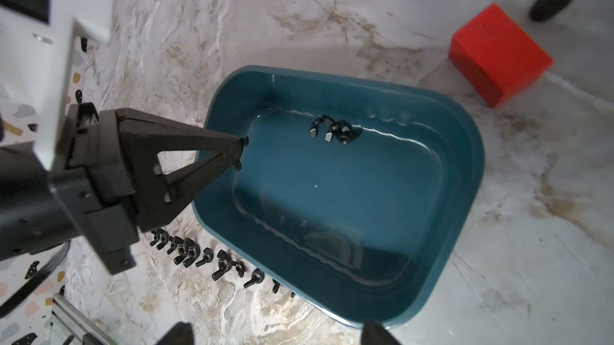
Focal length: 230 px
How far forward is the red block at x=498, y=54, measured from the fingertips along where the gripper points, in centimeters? 12.6 cm
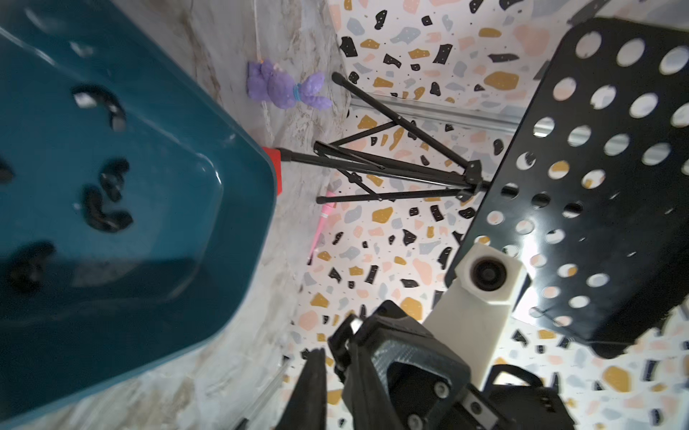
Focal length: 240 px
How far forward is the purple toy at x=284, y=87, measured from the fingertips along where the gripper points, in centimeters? 21.4 cm
